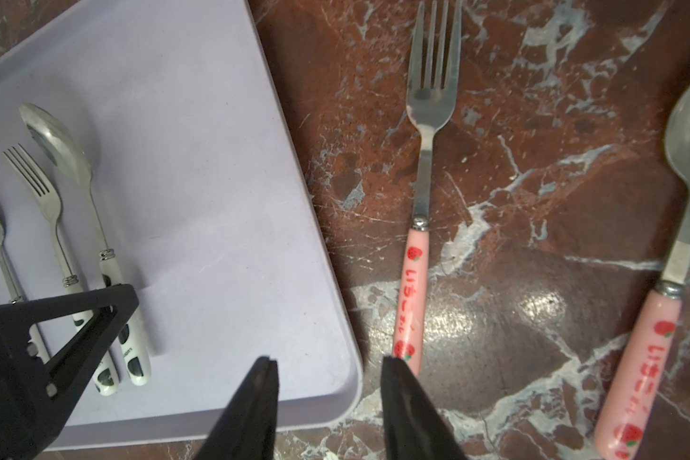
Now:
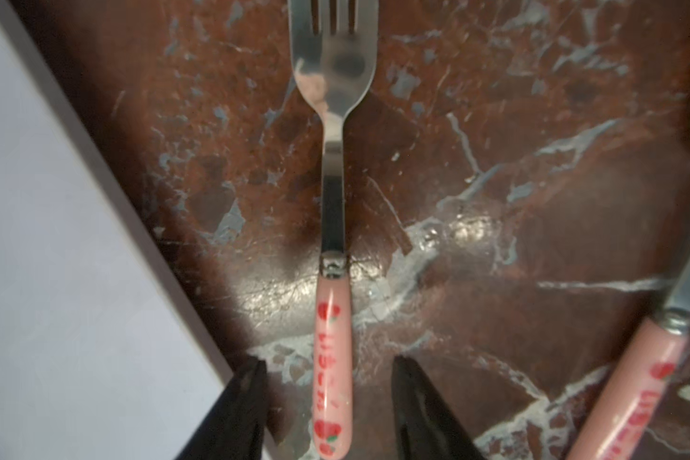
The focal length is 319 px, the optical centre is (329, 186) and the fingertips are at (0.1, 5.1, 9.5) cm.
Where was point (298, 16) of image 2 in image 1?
[413, 78]
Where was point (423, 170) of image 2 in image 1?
[482, 169]
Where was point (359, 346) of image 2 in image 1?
[430, 293]
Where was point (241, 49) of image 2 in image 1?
[378, 95]
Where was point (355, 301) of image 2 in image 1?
[431, 255]
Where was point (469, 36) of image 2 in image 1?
[511, 92]
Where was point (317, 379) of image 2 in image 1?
[401, 306]
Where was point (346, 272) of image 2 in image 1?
[427, 231]
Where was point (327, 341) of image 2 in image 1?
[411, 275]
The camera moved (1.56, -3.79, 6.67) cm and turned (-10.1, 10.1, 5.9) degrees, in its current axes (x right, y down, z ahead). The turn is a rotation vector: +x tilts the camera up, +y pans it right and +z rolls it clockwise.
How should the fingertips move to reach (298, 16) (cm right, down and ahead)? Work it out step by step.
In image 1: (413, 78)
Lens distortion: small
Without the rotation = (413, 78) rotated by (10.1, -10.1, -5.9) degrees = (344, 9)
Shift in x = 344 − 298 = 46 px
Pixels from centre = 344 − 329 = 15 px
Depth = (focal length × move right − pixels from centre × move ahead) ÷ shift = (319 × 1.56 − 15 × 6.67) ÷ 46 = (497.64 − 100.05) ÷ 46 = 397.59 ÷ 46 = 8.6 cm
Right of the camera ≈ -0.8 cm
Down from the camera ≈ -4.3 cm
From the fingertips = (right, down, depth) − fingertips = (-0.8, -4.3, 8.6) − (0.1, 5.1, 9.5) = (-0.9, -9.4, -0.9) cm
If I closed now, would that point be between the fingertips? no
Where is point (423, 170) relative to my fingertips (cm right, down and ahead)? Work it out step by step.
In image 1: (482, 169)
Lens distortion: small
Without the rotation = (482, 169) rotated by (10.1, -10.1, -5.9) degrees = (416, 102)
Shift in y = 102 − 170 = -68 px
Pixels from centre = 102 − 186 = -84 px
Depth = (focal length × move down − pixels from centre × move ahead) ÷ shift = (319 × (-3.79) − (-84) × 6.67) ÷ (-68) = (-1209.01 − (-560.28)) ÷ (-68) = -648.73 ÷ (-68) = 9.5 cm
Right of the camera = (x − centre x) × depth ÷ focal length = (423 − 329) × 9.5 ÷ 319 = 2.8 cm
Down from the camera = (y − centre y) × depth ÷ focal length = (170 − 186) × 9.5 ÷ 319 = -0.5 cm
From the fingertips = (right, down, depth) − fingertips = (2.8, -0.5, 9.5) − (0.1, 5.1, 9.5) = (2.7, -5.6, 0.0) cm
If I closed now, would that point be between the fingertips? no
